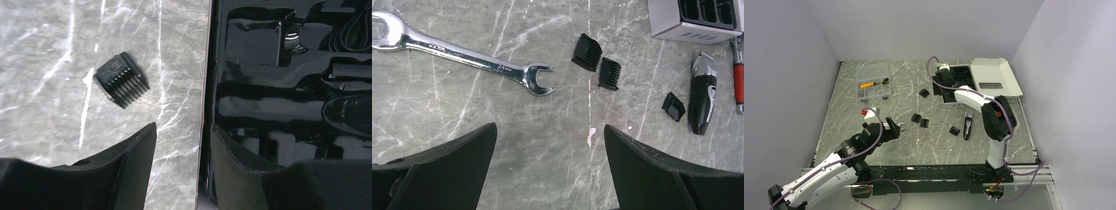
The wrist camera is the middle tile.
(1) How far does the clipper seen at (x=703, y=98) lie from the point of view of this shot? Tell me briefly.
Solution: It's about 0.379 m away.
(2) I want to know how far the silver wrench seen at (x=473, y=59) is from the camera. Tell me briefly.
Solution: Approximately 0.235 m.
(3) Sanity check: how long is the clipper seen at (x=703, y=98) really? Tell me briefly.
Solution: I make the clipper seen at (x=703, y=98) about 0.175 m.
